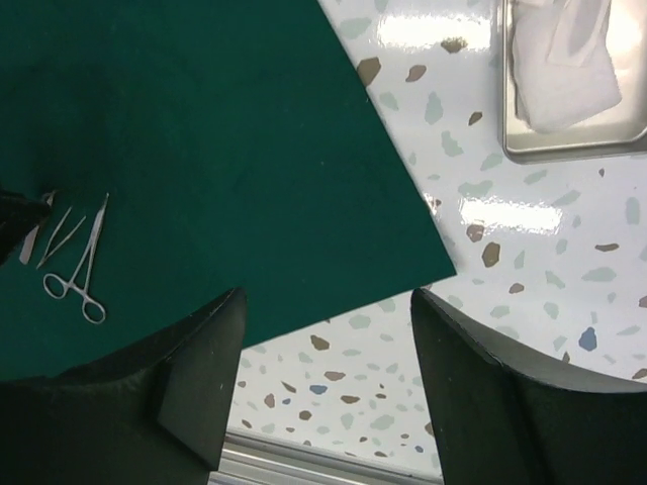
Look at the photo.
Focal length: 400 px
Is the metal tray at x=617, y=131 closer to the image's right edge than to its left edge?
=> yes
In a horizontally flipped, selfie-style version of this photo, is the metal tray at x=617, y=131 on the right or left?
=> left
